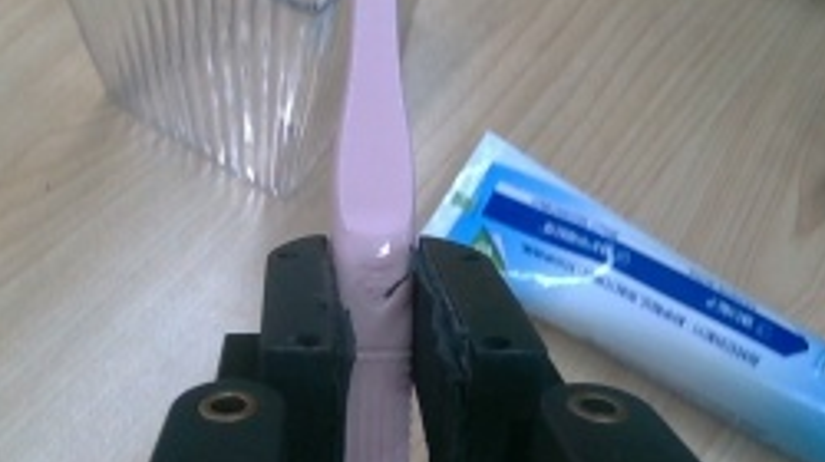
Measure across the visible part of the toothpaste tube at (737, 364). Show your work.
Physical size ≈ 3.5 cm
Edges: (711, 408), (768, 312)
Size in pixels = √((768 − 711)² + (408 − 312)²) = 112 px
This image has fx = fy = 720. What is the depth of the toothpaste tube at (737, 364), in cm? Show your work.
Depth = focal length × physical size / size in pixels = 720 × 3.5 / 112 = 22.5 cm
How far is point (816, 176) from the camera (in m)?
0.281
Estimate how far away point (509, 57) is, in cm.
28.1
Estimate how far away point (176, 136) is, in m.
0.251
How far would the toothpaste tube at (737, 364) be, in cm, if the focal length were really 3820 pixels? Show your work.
Depth = focal length × physical size / size in pixels = 3820 × 3.5 / 112 = 119.4 cm
